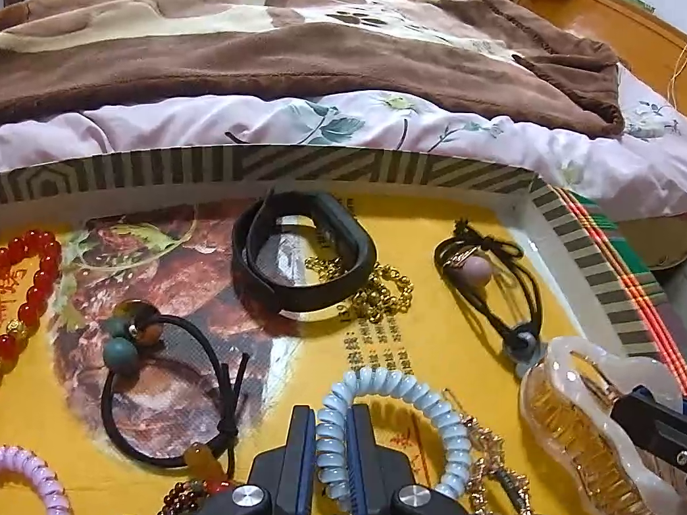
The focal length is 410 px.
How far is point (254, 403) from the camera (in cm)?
13.7
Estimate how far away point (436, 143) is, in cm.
40.6
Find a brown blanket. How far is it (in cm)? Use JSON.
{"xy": [112, 33], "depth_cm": 47.1}
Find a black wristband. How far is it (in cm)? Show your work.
Location: (357, 253)
Edges: (232, 251), (376, 251)
Span in pixels = 376 - 232 = 144 px
Real span ≈ 5.8 cm
Depth = focal length · real span / span in pixels = 410 · 5.8 / 144 = 16.5 cm
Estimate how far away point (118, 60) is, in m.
0.403
